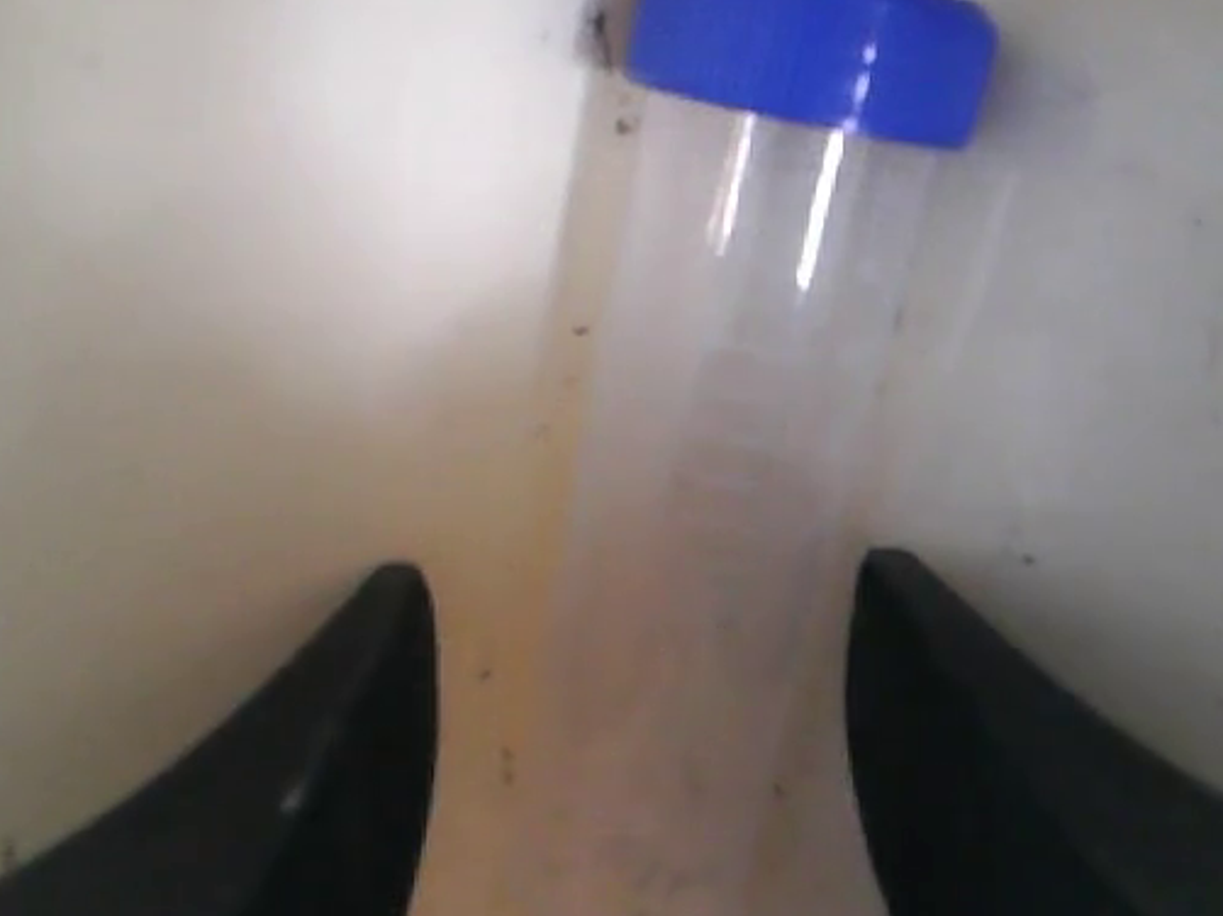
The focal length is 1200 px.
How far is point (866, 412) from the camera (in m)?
0.126
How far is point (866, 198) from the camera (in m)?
0.123
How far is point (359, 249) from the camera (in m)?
0.108
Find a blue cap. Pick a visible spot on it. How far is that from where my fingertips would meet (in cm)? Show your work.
Where the fingertips would meet: at (657, 660), depth: about 12.0 cm
Blue cap: at (805, 45), depth: about 10.3 cm
Ahead = object depth - fingertip depth = 10.3 - 12.0 = -1.7 cm
Right of the fingertips: about 1.2 cm
Down from the fingertips: about -5.8 cm
Total distance = sqrt(ahead^2 + right^2 + down^2) = sqrt((-1.7)^2 + 1.2^2 + (-5.8)^2) = 6.2 cm
